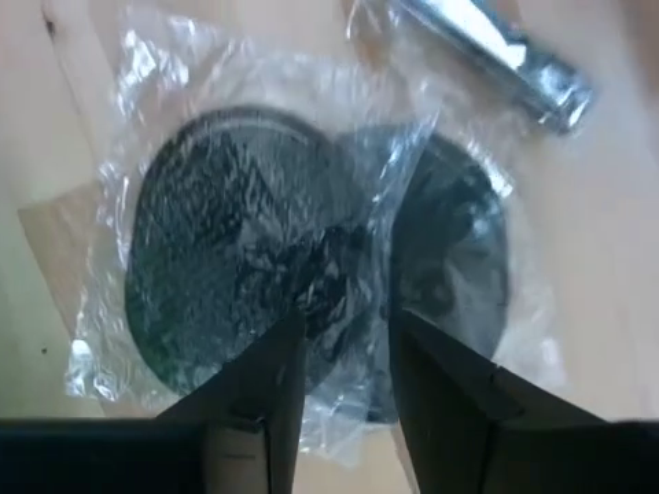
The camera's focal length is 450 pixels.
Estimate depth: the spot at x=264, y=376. 6.9 cm
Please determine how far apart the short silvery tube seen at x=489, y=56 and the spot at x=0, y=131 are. 15.5 cm
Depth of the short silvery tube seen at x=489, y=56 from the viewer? 13.9 cm
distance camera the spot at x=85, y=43 13.5 cm
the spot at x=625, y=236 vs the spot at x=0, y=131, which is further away the spot at x=625, y=236
